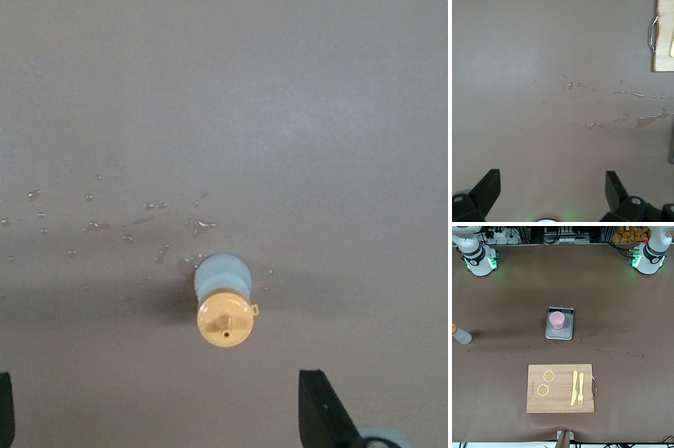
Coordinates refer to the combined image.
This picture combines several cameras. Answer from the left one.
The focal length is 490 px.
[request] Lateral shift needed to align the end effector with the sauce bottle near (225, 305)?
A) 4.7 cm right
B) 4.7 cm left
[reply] A
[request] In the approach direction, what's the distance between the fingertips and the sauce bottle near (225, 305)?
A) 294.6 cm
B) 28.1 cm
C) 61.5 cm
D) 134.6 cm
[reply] B
